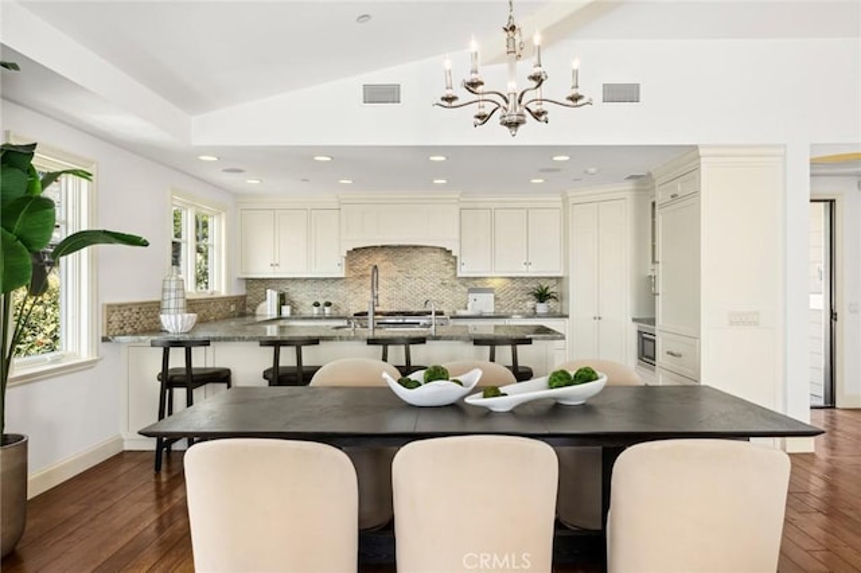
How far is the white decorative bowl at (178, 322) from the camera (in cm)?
427.3
